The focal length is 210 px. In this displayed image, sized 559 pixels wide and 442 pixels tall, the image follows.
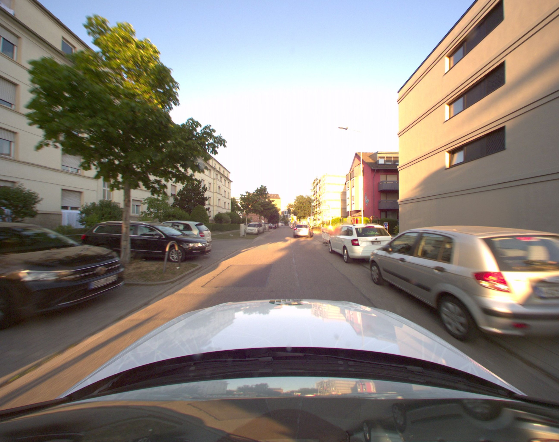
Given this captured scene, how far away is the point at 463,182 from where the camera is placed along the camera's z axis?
37.8 feet

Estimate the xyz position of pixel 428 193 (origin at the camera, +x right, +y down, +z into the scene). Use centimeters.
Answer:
(991, -179, 1429)

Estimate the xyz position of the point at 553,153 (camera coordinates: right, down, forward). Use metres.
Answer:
(9.85, -2.39, 7.63)

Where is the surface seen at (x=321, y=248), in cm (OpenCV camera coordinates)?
(223, 163, 1213)

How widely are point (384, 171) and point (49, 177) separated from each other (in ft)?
119

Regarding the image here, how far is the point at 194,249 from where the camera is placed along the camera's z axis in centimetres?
791

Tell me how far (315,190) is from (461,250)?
70945mm

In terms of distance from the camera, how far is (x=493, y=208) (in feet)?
32.8

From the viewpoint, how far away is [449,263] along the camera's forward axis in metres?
2.95

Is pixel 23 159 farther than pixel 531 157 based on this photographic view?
Yes

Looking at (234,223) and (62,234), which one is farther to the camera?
(234,223)

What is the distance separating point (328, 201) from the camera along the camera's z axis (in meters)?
51.8

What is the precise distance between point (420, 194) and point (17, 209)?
972 inches

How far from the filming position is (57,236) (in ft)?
14.4

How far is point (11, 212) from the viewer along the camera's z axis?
455 inches

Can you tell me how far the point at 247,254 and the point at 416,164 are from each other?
46.9ft

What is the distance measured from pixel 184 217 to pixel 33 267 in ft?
74.9

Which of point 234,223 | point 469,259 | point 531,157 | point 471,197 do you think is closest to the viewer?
point 469,259

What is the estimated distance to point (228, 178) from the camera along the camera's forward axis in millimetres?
58452

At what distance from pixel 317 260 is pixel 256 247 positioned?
5.29 meters

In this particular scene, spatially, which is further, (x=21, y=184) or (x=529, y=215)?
(x=21, y=184)

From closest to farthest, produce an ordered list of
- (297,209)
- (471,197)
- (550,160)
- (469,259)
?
(469,259), (550,160), (471,197), (297,209)

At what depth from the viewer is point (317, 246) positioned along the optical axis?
526 inches
